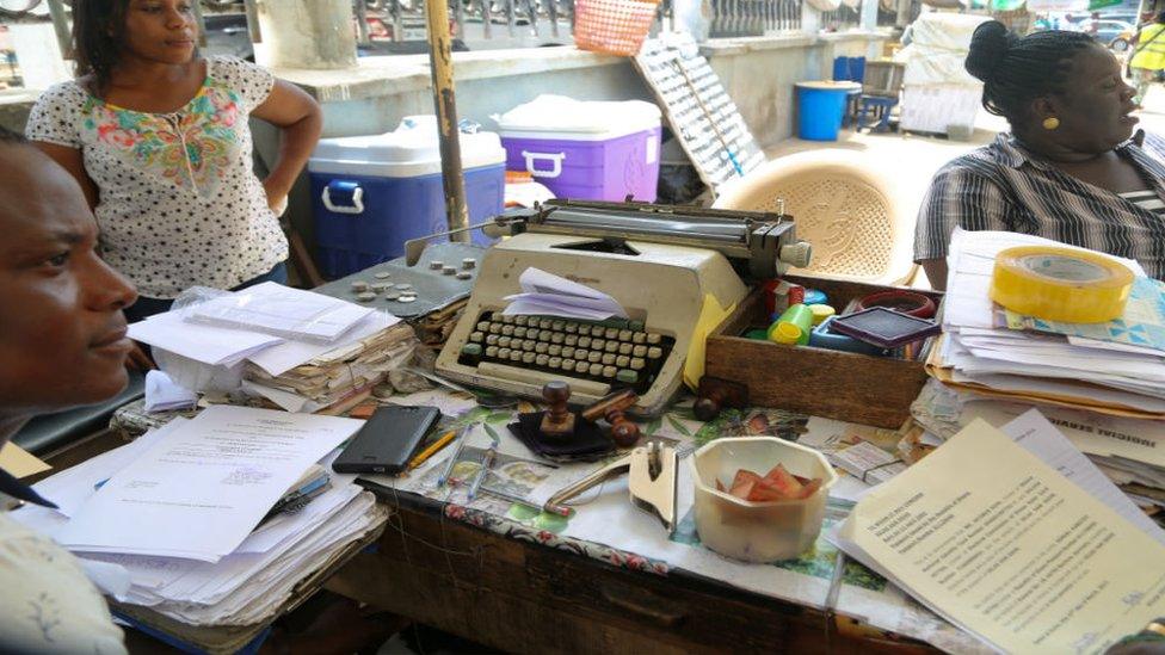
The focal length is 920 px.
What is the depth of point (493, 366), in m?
1.217
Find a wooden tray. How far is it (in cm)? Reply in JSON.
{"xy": [817, 366], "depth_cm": 110.5}
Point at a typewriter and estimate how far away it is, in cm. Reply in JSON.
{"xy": [634, 276], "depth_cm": 120.3}
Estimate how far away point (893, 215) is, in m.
1.779
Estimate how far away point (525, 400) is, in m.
1.203
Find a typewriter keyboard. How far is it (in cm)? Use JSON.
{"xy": [568, 347], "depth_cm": 120.6}
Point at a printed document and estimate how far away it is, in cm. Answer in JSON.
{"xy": [204, 484], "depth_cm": 99.8}
